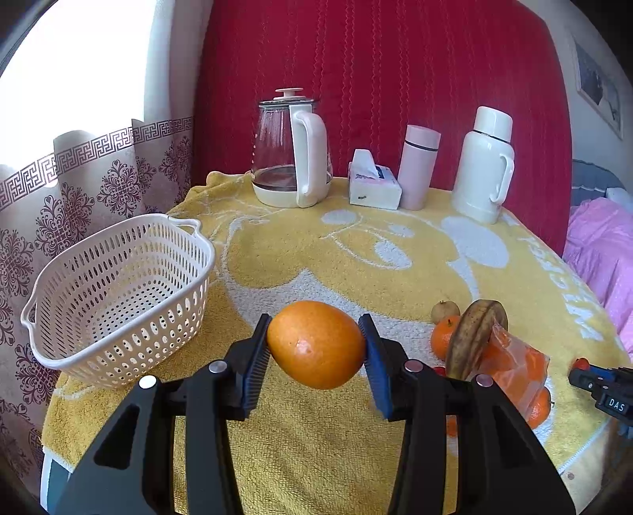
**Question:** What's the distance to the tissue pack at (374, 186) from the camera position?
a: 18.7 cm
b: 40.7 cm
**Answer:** b

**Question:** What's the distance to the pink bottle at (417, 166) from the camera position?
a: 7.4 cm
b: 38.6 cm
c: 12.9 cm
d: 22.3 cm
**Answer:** b

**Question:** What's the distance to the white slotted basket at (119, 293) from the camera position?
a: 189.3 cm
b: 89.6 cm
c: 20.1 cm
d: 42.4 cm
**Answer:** c

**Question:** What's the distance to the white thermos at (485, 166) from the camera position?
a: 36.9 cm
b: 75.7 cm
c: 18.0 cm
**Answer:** a

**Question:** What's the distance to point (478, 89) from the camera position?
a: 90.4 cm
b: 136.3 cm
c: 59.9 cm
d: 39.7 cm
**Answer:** c

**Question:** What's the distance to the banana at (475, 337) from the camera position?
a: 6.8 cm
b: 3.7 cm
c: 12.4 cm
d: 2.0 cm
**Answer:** c

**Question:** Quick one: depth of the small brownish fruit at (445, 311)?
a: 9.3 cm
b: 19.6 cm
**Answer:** b

